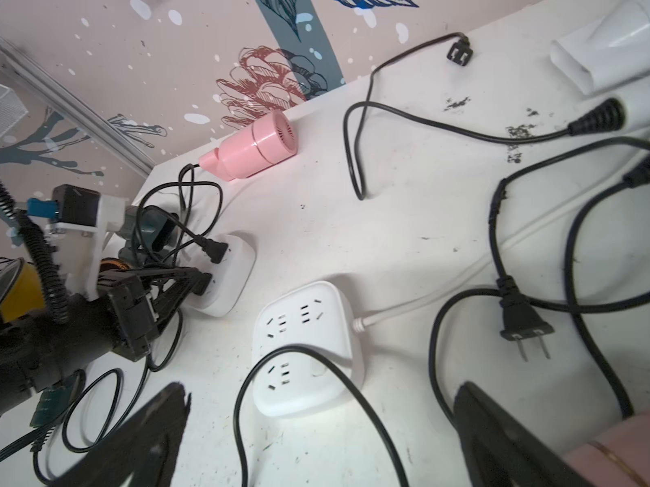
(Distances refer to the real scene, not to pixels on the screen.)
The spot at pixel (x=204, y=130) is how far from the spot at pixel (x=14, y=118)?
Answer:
343 mm.
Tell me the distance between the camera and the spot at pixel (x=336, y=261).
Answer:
300 mm.
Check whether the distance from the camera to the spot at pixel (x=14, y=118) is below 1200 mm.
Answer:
Yes.
